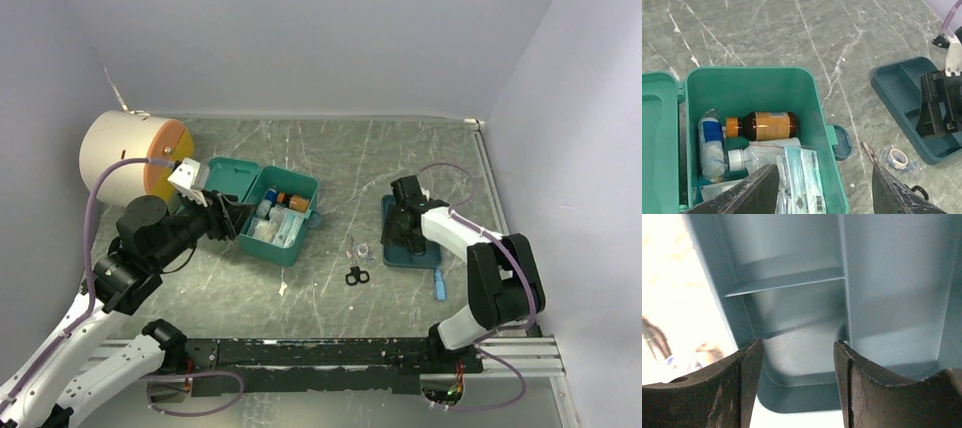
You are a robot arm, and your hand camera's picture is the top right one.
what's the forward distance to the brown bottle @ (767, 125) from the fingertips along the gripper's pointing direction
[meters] 0.220 meters.
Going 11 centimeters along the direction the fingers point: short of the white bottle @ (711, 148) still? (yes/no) Yes.
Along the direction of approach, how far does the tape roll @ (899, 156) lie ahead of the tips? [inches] 9.4 inches.
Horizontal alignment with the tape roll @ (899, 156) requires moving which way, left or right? Right.
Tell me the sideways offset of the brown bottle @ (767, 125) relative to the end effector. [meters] Left: 0.104 meters.
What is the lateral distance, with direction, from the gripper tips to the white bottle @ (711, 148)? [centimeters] Left: 16.5 centimeters.
